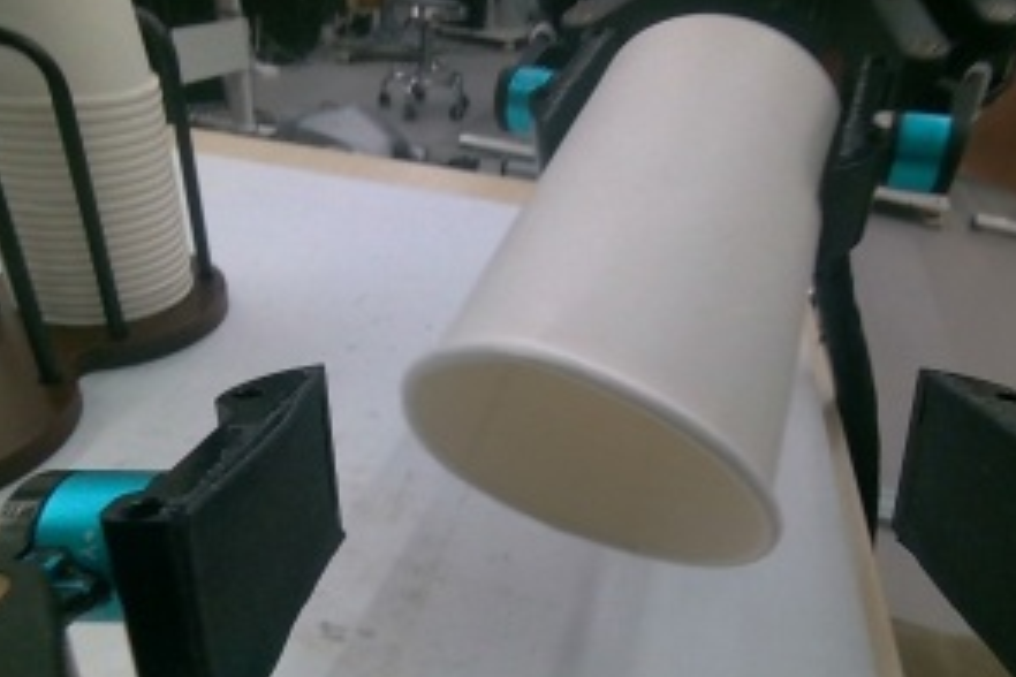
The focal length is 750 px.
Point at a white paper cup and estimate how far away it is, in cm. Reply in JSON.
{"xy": [668, 409], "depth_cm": 9.9}
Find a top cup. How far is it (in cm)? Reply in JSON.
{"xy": [77, 22], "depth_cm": 27.5}
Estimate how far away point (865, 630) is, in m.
0.244
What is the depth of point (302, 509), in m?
0.093
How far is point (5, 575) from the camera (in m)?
0.065
